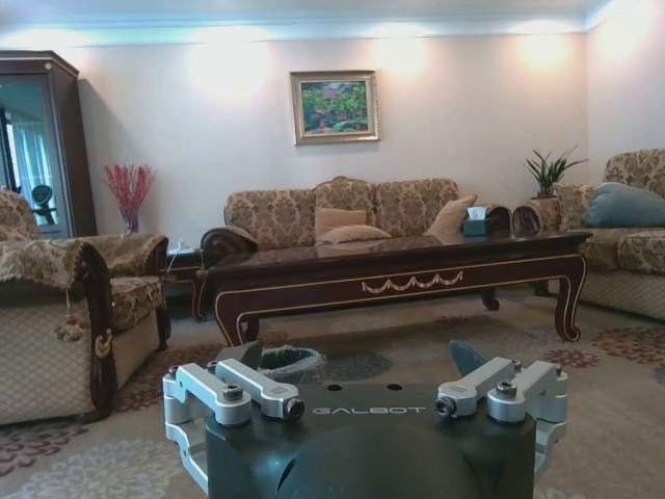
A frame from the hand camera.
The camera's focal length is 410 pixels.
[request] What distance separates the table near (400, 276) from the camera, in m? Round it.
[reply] approximately 1.8 m
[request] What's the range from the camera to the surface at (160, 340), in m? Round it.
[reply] approximately 2.3 m
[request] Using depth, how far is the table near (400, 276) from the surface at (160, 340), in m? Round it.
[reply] approximately 1.4 m
